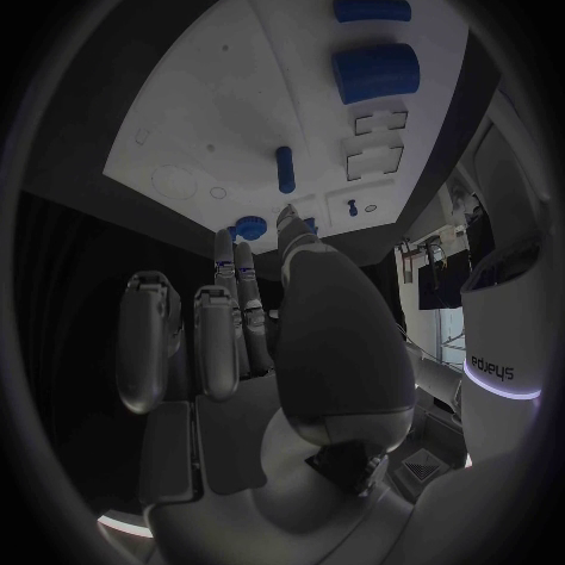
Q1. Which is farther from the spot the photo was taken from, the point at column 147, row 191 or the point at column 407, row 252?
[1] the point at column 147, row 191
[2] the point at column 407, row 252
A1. 2

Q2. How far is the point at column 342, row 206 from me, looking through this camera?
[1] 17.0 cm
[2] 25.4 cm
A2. 2

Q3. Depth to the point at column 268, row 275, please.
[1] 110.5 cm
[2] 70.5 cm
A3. 2

